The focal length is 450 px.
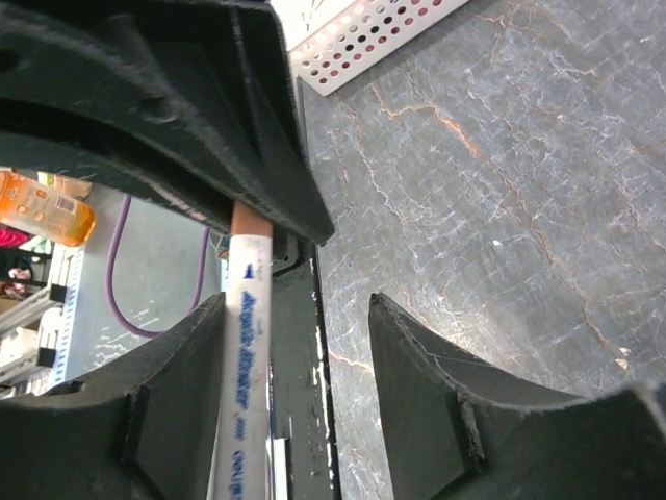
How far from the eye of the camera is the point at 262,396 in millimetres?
122

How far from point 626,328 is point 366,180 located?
240mm

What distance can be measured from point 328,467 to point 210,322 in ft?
0.959

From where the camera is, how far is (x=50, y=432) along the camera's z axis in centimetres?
4.5

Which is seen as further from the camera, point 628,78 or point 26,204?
point 26,204

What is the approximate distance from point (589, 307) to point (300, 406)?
23.8 centimetres

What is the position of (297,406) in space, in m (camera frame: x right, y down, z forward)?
(-0.032, 0.139, 0.396)

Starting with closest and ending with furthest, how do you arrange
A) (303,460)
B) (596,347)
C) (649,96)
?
1. (596,347)
2. (649,96)
3. (303,460)

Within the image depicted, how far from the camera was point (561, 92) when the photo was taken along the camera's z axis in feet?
1.159

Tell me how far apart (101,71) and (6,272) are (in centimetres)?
289.7

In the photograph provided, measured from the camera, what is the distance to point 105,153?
0.118m

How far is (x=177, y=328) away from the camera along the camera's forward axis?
0.104 meters

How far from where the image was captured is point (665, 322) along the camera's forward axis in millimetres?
272

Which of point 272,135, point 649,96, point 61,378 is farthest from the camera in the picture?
point 61,378

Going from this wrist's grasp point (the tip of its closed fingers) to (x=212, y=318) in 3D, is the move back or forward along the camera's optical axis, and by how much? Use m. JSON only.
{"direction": "back", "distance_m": 0.030}

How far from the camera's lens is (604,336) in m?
0.286

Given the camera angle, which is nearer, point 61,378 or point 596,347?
point 596,347

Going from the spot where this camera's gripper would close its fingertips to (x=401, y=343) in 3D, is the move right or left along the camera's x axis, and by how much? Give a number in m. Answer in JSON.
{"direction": "right", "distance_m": 0.026}

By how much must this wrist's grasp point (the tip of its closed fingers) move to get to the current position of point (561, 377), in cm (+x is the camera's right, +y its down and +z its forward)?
(15.5, 6.3, 14.3)

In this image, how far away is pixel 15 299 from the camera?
2.519 m

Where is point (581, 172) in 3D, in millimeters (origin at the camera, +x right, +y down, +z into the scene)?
(174, -54, 326)

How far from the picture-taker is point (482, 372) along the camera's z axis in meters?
0.085

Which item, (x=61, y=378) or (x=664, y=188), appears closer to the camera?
(x=664, y=188)

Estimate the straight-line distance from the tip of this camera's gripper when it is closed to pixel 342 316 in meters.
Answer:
0.255

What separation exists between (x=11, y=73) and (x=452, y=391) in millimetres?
96

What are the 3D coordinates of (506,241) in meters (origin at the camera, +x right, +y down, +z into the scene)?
(0.127, -0.007, 0.340)

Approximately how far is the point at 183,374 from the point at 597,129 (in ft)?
1.123
